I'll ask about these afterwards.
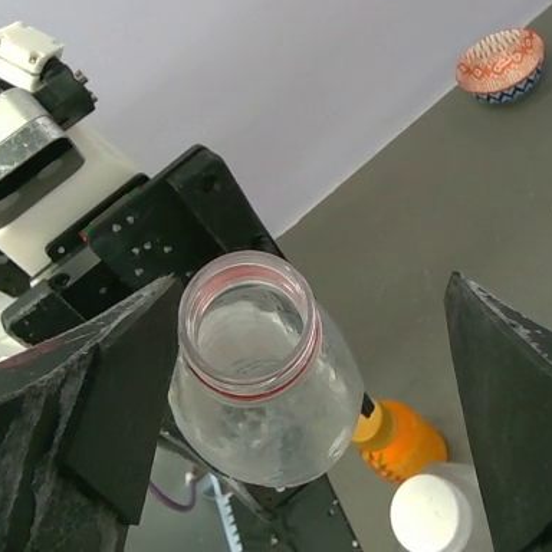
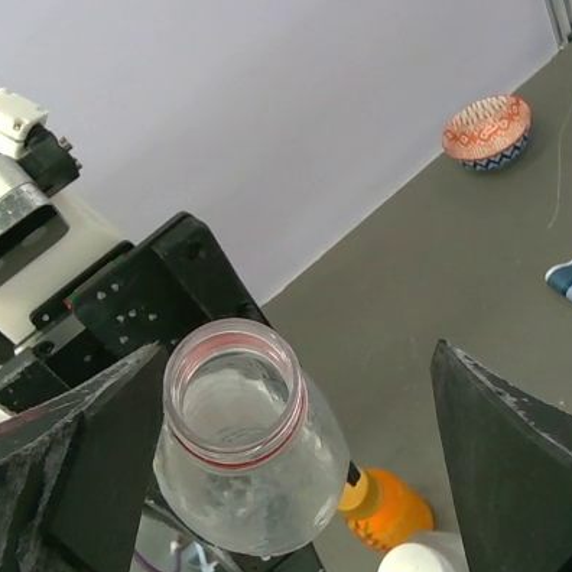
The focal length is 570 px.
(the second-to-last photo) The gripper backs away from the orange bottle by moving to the left.
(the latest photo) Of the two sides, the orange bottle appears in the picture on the right.
